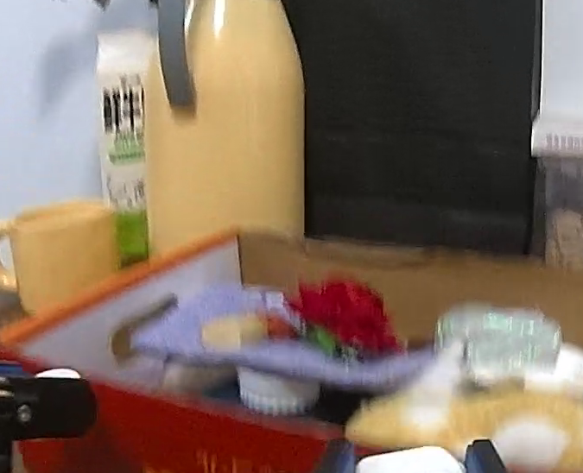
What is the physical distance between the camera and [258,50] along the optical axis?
0.494 metres

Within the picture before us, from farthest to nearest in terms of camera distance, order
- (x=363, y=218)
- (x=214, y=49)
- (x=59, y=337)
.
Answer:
1. (x=363, y=218)
2. (x=214, y=49)
3. (x=59, y=337)

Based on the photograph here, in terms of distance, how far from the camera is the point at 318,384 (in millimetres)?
287

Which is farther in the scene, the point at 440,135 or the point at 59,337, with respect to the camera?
the point at 440,135

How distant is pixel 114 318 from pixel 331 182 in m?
0.320

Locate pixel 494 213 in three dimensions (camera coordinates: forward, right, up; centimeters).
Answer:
(54.8, 17.8, 2.2)

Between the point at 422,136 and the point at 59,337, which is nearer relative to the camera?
the point at 59,337

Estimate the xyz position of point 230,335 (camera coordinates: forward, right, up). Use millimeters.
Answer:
(307, -30, -47)

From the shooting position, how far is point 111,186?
2.108ft

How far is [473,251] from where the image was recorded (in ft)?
1.841

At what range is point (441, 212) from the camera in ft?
1.871

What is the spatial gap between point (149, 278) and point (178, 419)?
0.164 metres

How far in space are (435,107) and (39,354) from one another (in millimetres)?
403

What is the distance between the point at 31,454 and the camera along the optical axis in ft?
0.924

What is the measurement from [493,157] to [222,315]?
1.016ft

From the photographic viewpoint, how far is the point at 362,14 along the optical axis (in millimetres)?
579

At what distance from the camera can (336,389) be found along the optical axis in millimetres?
287

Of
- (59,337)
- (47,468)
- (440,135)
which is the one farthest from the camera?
(440,135)

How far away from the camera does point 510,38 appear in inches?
20.08

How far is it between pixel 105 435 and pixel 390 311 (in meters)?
0.232

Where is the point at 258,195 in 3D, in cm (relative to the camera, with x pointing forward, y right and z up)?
(51.3, -2.7, 3.3)

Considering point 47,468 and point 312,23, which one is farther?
point 312,23

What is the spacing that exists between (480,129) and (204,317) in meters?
0.321
